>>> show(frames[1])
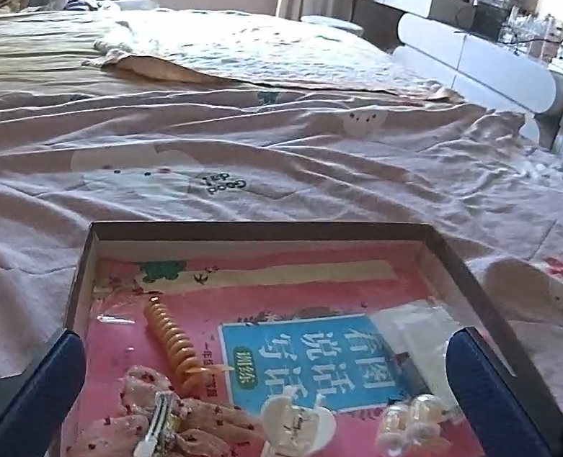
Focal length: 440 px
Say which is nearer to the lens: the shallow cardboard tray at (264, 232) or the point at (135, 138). the shallow cardboard tray at (264, 232)
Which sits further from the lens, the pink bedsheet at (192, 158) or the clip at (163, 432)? the pink bedsheet
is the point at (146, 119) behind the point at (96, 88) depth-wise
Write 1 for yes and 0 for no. 0
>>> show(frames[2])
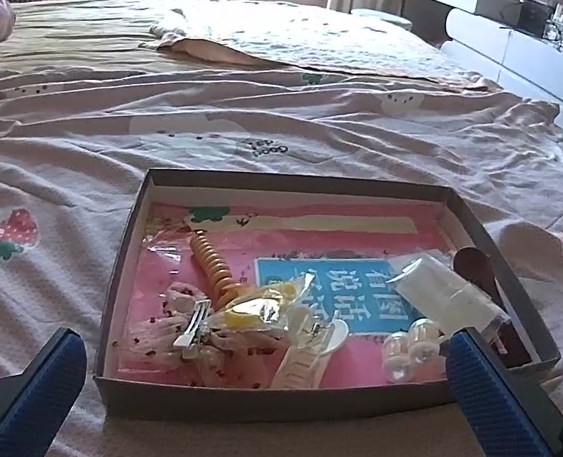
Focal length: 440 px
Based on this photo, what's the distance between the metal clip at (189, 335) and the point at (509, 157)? roughly 22 inches
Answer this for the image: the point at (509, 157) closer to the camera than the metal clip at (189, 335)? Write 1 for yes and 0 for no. 0
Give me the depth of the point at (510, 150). roughly 25 inches
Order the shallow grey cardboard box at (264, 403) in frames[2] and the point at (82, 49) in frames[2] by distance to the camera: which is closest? the shallow grey cardboard box at (264, 403) in frames[2]
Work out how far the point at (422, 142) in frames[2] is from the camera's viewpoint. roughly 23 inches
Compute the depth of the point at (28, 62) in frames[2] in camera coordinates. roughly 30 inches
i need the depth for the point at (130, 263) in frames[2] roughly 12 inches
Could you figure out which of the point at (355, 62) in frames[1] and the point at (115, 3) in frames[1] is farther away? the point at (115, 3) in frames[1]
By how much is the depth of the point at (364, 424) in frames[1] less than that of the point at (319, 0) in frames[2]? 94 inches
